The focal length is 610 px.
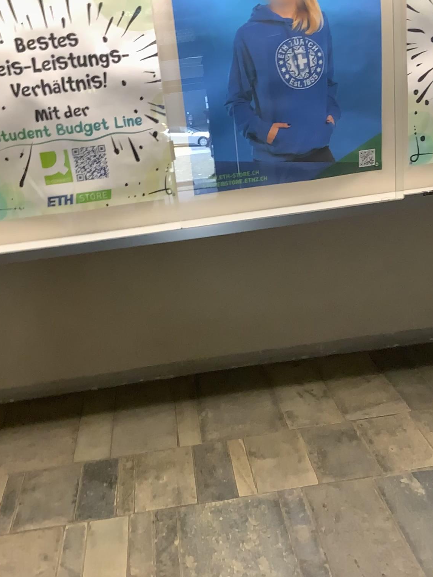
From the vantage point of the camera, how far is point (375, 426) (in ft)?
8.04

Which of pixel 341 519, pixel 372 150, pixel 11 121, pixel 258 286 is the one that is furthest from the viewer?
pixel 258 286

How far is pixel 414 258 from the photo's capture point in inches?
115

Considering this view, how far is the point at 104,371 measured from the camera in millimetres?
2938

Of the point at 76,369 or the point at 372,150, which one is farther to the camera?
the point at 76,369

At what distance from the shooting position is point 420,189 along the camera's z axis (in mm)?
2705

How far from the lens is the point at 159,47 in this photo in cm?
241

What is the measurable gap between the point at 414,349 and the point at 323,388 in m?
0.56

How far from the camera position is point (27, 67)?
237 centimetres

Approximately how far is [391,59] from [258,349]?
144 centimetres

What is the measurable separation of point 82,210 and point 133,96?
53cm

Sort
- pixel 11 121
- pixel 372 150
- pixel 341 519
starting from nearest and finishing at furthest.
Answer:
pixel 341 519 → pixel 11 121 → pixel 372 150

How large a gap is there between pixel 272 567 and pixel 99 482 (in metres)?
0.76

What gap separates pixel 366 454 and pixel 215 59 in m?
1.65

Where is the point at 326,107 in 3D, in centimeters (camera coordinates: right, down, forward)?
(47, -77, 257)

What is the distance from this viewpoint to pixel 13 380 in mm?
2901

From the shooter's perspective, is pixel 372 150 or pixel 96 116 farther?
pixel 372 150

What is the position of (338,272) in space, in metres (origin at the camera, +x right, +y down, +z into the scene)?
(0.57, -0.08, 2.89)

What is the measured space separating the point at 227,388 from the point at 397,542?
3.60 ft

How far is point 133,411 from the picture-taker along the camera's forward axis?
2.74 metres

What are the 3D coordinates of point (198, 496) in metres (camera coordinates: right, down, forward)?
(-0.06, 0.73, 2.19)

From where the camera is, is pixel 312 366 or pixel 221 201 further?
pixel 312 366

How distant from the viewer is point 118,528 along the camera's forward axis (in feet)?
6.83
